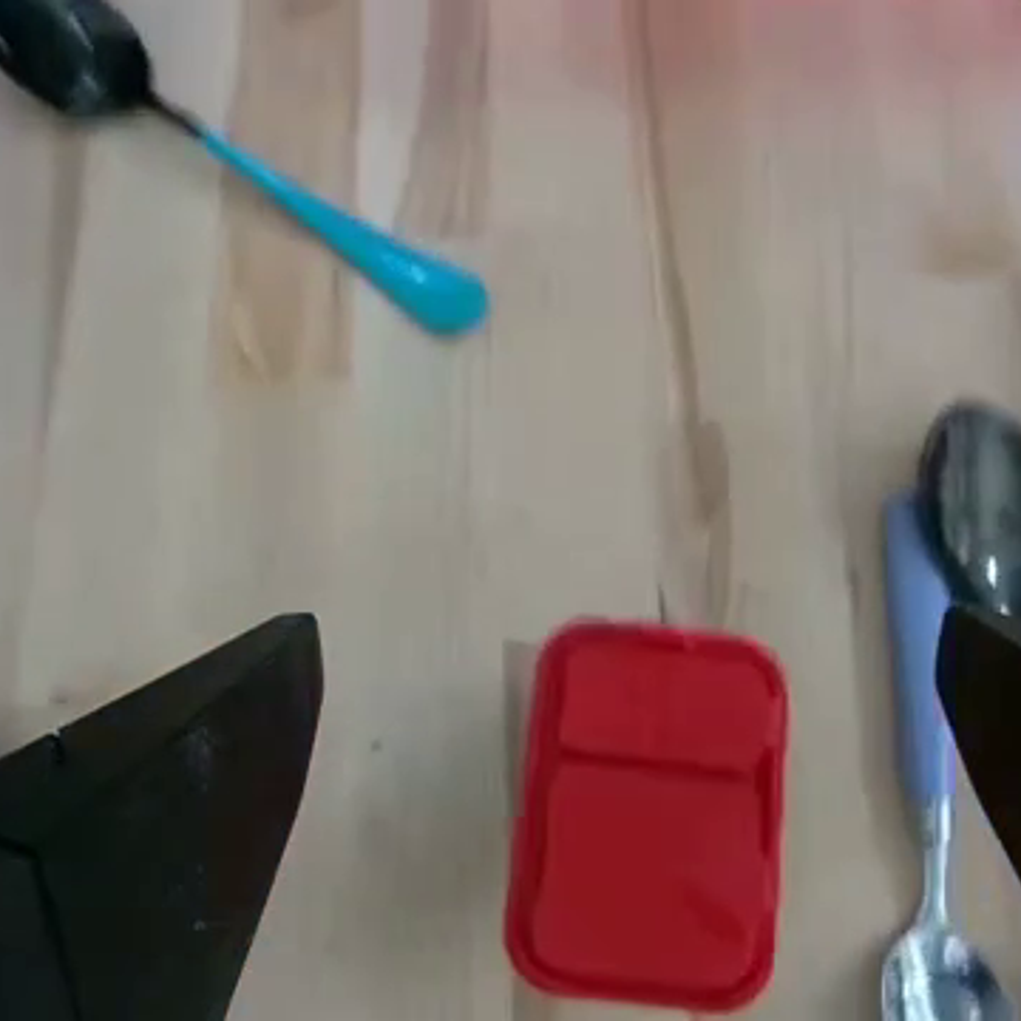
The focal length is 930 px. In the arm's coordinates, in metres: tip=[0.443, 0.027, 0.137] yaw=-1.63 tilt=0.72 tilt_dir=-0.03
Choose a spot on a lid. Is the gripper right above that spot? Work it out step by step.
Lid: pixel (642, 894)
Going straight down, the gripper lands at: (633, 724)
Error right in the image ≈ 0.002 m
Error up in the image ≈ -0.029 m
Image right, in the arm's axes = (cos(yaw), sin(yaw)) = (cos(-1.63), sin(-1.63)) = (-0.059, -0.998)
Image up, in the arm's axes = (-sin(yaw), cos(yaw)) = (0.998, -0.059)
Move = error right * image right + error up * image up = 0.002 * (-0.059, -0.998) + (-0.029) * (0.998, -0.059) = (-0.029, 0.000) m
Target = tip + move = (0.443, 0.027) + (-0.029, 0.000) = (0.414, 0.027) m
Length of the move = sqrt((-0.029)^2 + 0.000^2) = 0.029 m
Lined up (within 0.02 m)? 0.029 >= 0.02, so no
